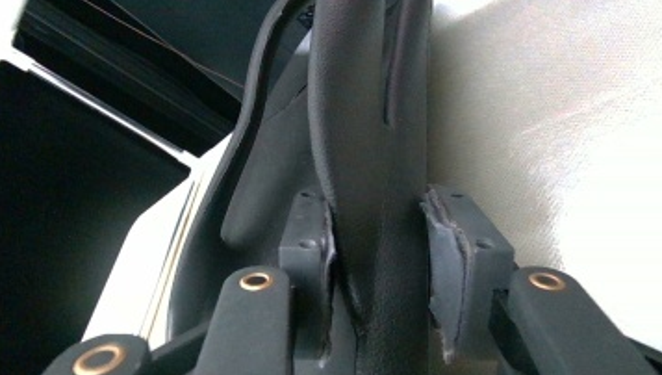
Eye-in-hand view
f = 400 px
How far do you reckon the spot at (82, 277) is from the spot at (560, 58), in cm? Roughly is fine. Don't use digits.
One hundred twenty-nine centimetres
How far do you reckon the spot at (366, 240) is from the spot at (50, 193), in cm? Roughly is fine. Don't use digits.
One hundred thirty-two centimetres
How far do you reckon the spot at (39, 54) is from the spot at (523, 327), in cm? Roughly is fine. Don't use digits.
One hundred fifty-six centimetres
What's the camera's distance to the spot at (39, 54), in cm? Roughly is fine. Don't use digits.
One hundred twenty-five centimetres
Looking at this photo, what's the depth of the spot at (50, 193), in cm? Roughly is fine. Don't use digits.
One hundred fifteen centimetres
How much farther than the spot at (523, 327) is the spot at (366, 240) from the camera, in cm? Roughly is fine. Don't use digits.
Three centimetres
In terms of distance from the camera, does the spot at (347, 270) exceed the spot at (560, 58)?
No
